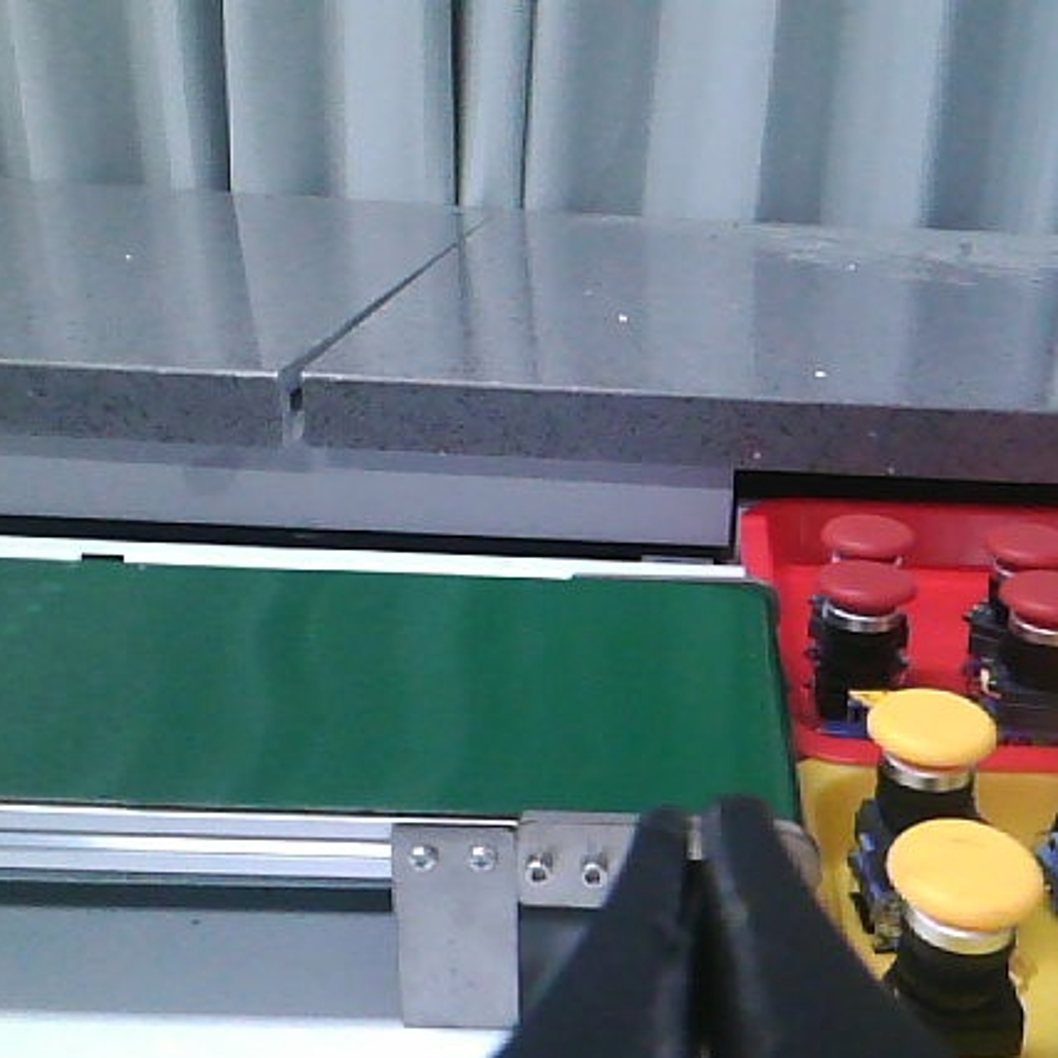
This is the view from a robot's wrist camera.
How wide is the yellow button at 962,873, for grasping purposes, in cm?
3.6 cm

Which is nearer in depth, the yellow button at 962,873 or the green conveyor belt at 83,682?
the yellow button

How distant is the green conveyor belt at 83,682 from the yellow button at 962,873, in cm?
26.9 cm

